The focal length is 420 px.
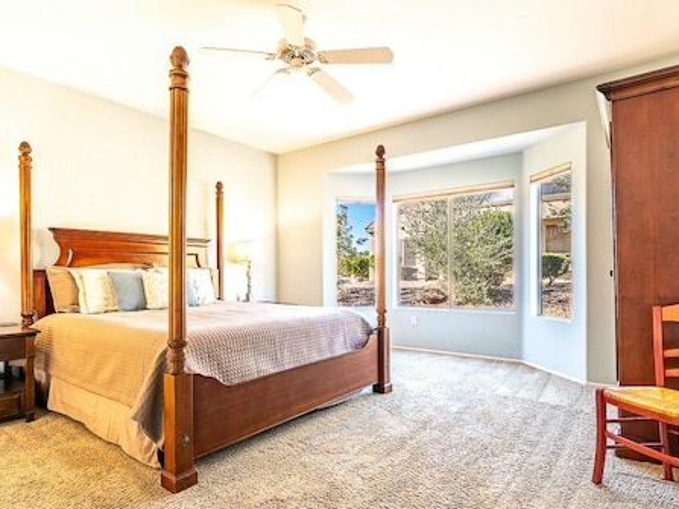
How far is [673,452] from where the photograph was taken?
2242 millimetres

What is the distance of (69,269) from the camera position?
3462 millimetres

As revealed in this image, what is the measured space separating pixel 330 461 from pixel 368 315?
140 inches

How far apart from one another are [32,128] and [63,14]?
4.22ft

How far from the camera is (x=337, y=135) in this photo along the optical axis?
5418 mm

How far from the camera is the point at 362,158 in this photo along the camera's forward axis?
537 centimetres

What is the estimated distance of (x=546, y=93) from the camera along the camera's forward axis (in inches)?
162

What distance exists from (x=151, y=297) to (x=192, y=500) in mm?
2101

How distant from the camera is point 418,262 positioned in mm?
5691

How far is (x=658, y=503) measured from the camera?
1929mm

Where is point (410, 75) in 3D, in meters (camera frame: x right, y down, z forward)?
(0.61, -1.55, 3.72)

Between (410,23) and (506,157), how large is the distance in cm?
260

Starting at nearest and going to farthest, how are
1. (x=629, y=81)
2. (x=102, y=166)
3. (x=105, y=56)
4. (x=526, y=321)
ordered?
(x=629, y=81)
(x=105, y=56)
(x=102, y=166)
(x=526, y=321)

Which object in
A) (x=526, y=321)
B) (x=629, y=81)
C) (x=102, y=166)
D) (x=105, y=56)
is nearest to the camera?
(x=629, y=81)

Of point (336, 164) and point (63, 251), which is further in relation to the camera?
point (336, 164)

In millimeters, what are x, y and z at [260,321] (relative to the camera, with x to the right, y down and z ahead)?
(-527, 444, 2751)

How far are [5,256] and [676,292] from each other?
4.61 meters

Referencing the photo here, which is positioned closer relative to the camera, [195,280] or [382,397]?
[382,397]

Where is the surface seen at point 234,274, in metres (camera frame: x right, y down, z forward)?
(-1.36, 0.26, 5.38)

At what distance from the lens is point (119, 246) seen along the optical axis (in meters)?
3.98

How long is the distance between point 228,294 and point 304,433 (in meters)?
2.91

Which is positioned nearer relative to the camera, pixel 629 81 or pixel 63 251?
pixel 629 81

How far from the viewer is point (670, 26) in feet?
10.2
